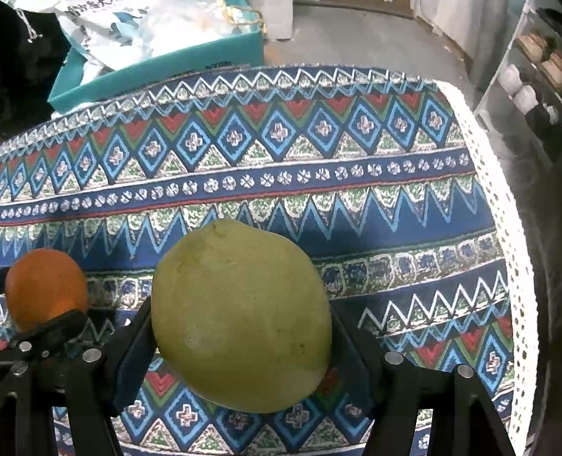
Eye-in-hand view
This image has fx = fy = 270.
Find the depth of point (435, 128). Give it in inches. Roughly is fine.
~8 inches.

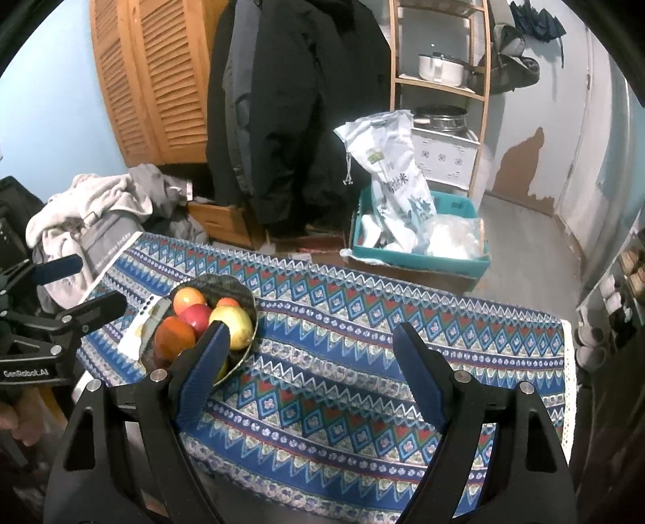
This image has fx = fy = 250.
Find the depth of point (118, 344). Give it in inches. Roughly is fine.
~16 inches.

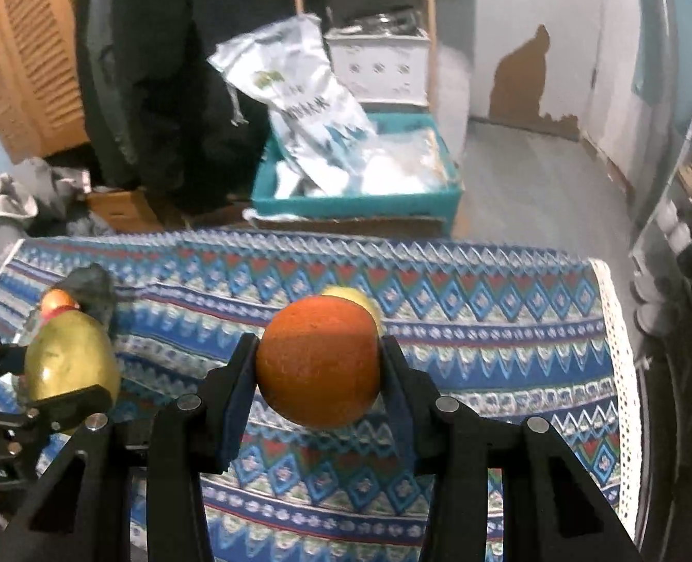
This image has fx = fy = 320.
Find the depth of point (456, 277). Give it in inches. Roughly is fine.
~14 inches.

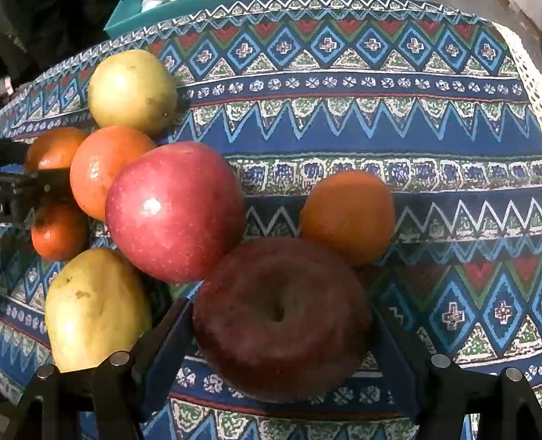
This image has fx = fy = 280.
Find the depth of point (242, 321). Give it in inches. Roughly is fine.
~4 inches.

